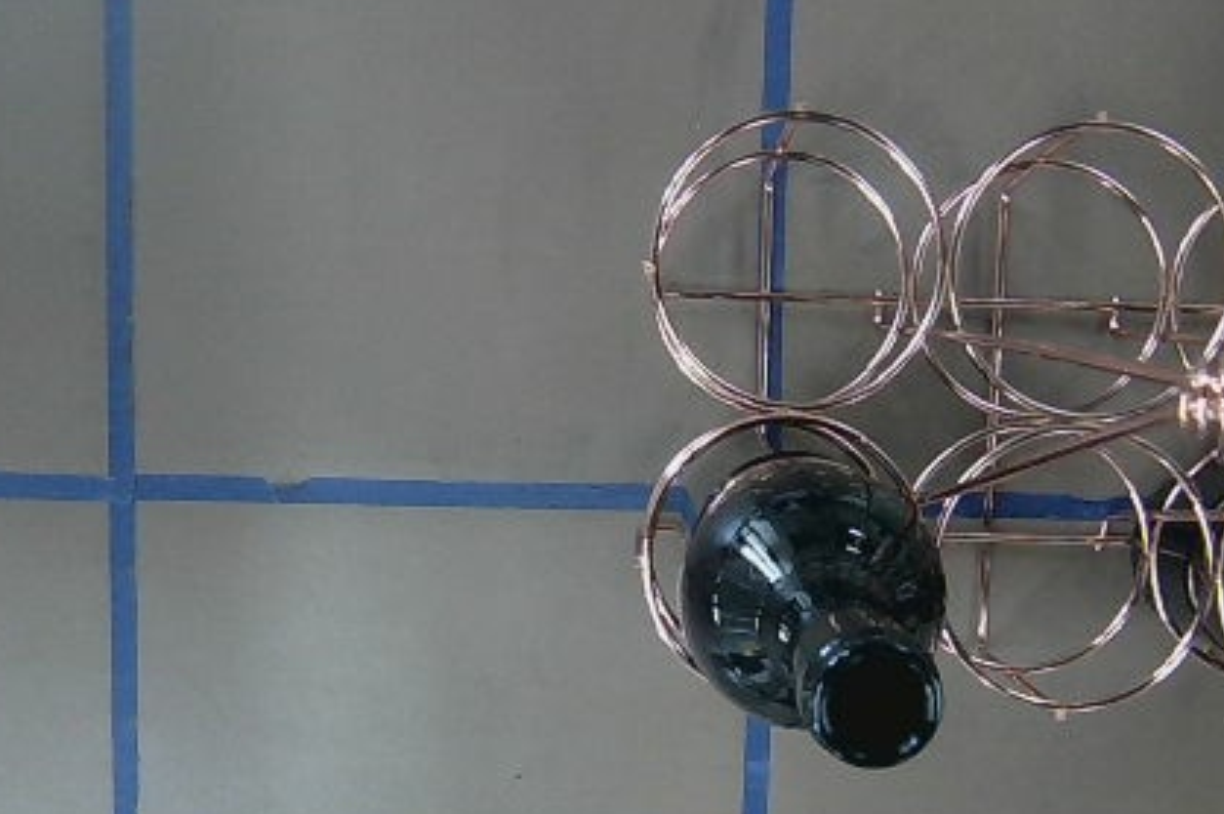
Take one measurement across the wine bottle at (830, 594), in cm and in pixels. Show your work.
Actual size ≈ 7.2 cm
Opposite edges: (768, 720), (886, 484)
Apparent size = √((886 − 768)² + (720 − 484)²) = 264 px
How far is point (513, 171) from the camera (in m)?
0.507
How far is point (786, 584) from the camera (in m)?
0.343
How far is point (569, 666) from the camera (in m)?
0.526
